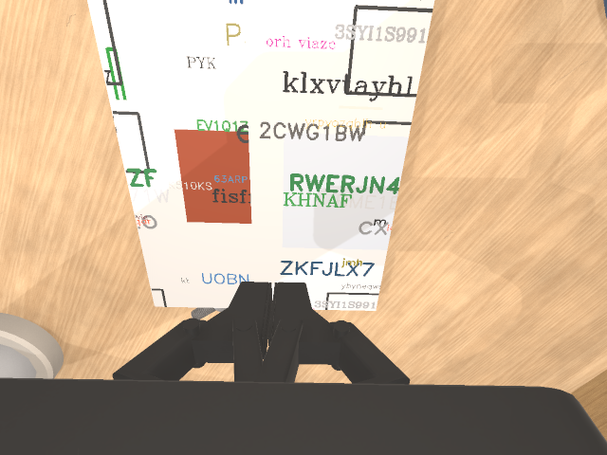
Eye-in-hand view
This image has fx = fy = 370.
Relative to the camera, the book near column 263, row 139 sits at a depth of 21.1 cm.
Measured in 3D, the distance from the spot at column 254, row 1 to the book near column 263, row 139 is 6.8 cm.
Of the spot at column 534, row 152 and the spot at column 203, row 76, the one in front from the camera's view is the spot at column 203, row 76.
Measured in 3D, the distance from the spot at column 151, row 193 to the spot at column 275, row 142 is 8.4 cm.
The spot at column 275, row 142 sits 21.2 cm from the camera.
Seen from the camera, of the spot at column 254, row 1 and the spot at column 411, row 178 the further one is the spot at column 411, row 178.
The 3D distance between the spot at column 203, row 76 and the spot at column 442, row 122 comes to 14.9 cm.
